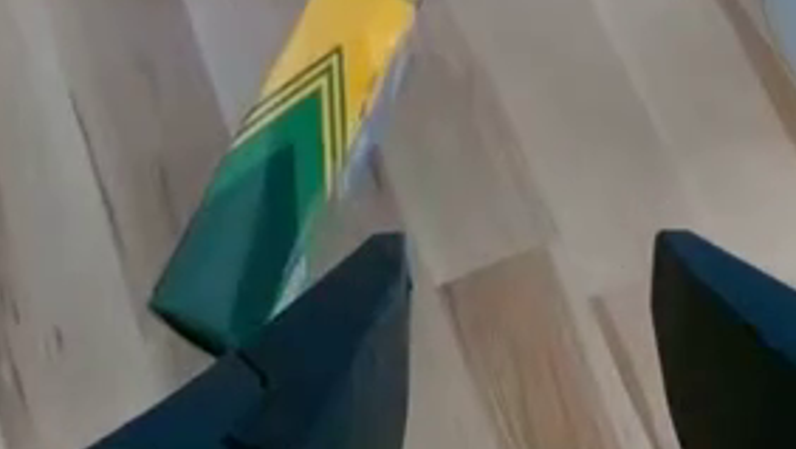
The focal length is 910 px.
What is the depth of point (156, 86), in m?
0.299
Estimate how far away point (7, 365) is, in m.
0.266
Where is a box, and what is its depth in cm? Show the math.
Pixel: (286, 153)
Opposite edges: (237, 132), (343, 186)
Apparent size = √((343 − 237)² + (186 − 132)²) = 119 px
Real size ≈ 2.9 cm
Depth = focal length × real size ÷ apparent size = 910 × 2.9 ÷ 119 = 22.2 cm
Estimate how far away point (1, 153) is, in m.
0.287
